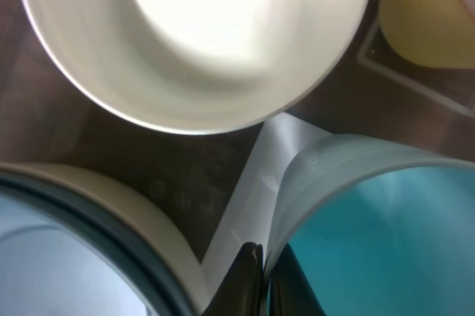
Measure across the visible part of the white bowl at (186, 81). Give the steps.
Real size ≈ 10.3 cm
Edge pixels: (43, 43), (347, 43)
Apparent size = 347 - 43 = 304 px
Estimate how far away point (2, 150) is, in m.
0.19
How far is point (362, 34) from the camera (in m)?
0.18
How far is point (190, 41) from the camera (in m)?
0.16
